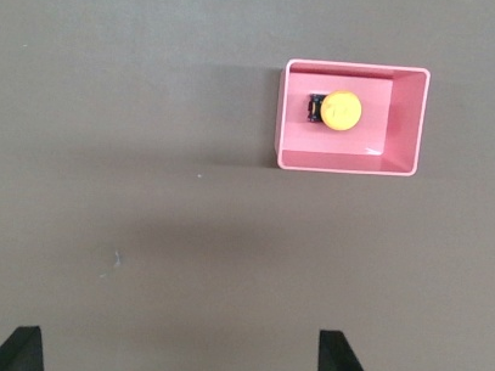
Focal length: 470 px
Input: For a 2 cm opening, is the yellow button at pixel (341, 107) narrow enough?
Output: No.
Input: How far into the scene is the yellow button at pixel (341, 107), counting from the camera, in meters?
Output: It's about 0.453 m away.
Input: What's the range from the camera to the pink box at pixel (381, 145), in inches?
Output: 21.4 in or so.
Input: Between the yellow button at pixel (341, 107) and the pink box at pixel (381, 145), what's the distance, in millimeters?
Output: ~120 mm
